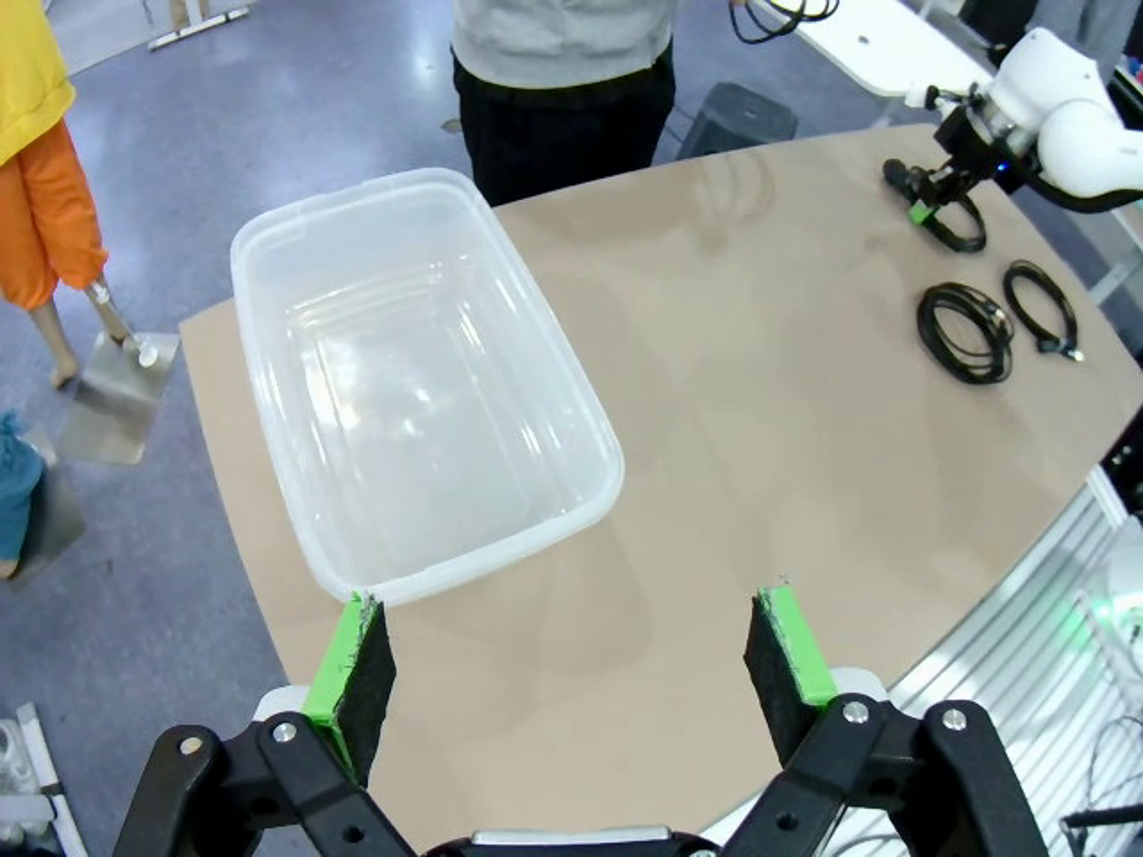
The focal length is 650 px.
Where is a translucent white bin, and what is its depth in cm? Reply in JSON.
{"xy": [442, 441], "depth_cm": 51.6}
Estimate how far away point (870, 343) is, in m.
0.651
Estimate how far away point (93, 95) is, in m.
1.932
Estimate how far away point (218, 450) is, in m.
0.496
